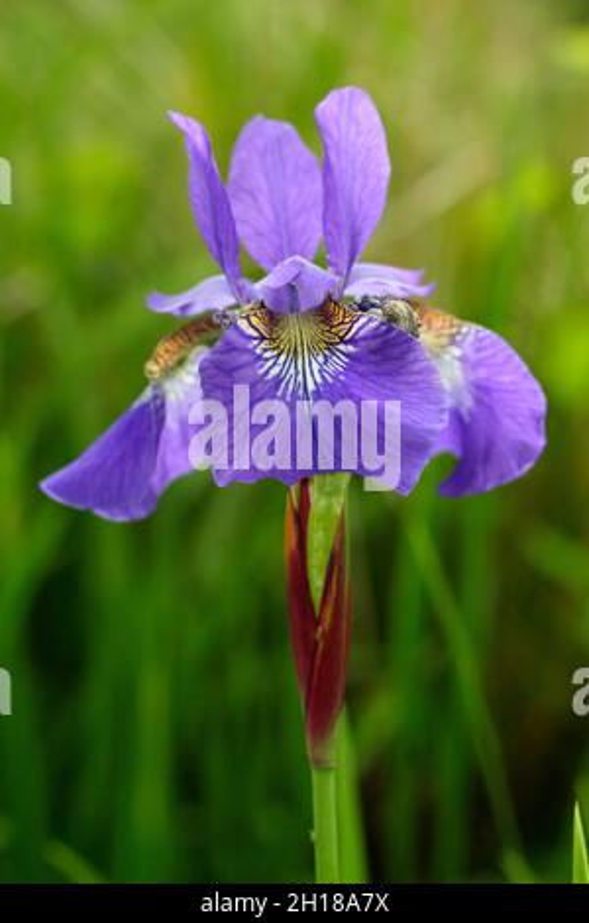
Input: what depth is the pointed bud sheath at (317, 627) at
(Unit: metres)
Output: 0.356 metres
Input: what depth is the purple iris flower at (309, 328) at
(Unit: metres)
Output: 0.361 metres
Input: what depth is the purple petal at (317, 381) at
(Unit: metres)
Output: 0.347 metres
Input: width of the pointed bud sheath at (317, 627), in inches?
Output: 0.4 inches
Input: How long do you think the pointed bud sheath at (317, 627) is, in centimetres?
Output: 4.8 centimetres
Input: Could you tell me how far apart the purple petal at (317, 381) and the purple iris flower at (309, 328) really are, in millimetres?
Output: 17 millimetres
